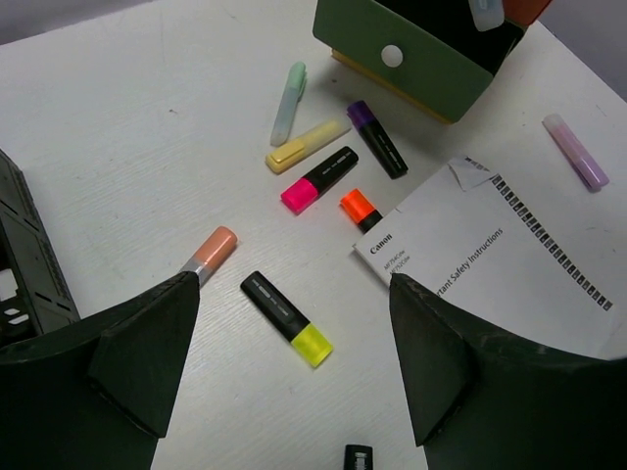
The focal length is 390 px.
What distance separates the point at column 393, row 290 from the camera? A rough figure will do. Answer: 0.14 meters.
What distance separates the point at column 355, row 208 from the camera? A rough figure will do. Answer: 0.41 meters.
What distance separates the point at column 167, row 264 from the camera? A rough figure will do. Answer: 0.37 meters.
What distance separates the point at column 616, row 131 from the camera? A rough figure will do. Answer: 0.55 meters.
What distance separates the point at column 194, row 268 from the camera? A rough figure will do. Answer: 0.36 meters.
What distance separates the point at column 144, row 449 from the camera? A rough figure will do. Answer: 0.10 meters.
